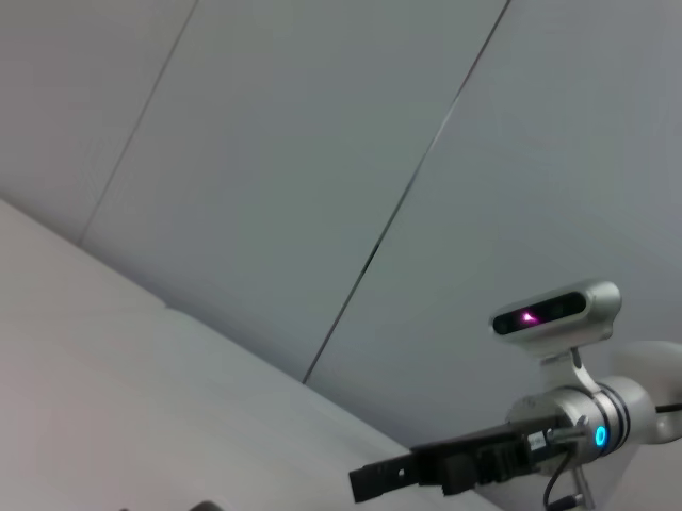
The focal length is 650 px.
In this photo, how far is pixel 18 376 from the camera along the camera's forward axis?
496 millimetres

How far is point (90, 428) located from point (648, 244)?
64.5 centimetres

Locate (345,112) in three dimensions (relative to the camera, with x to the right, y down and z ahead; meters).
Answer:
(0.016, -0.198, 0.866)

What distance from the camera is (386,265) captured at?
85.5 centimetres

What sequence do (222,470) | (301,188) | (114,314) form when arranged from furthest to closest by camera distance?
1. (301,188)
2. (114,314)
3. (222,470)

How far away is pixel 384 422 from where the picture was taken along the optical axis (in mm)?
859

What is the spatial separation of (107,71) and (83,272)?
311 mm

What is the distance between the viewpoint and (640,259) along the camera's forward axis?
2.566 feet

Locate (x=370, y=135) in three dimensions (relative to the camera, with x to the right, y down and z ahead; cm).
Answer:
(4.8, -16.5, 85.8)

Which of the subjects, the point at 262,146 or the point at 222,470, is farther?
the point at 262,146

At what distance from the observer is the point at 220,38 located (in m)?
0.907

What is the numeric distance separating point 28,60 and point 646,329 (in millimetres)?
928

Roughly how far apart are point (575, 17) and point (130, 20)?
0.602 m

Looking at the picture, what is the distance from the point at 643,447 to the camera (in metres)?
0.799

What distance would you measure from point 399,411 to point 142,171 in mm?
493

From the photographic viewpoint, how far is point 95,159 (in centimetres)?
95.3

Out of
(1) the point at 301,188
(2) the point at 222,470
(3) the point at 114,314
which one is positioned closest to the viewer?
(2) the point at 222,470

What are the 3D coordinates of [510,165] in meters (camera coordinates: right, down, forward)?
(0.221, -0.119, 0.815)

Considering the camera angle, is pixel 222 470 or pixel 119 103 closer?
pixel 222 470

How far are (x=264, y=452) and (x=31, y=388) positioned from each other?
0.664 ft

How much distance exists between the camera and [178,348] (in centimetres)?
73.0

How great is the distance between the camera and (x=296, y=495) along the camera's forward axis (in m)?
0.534
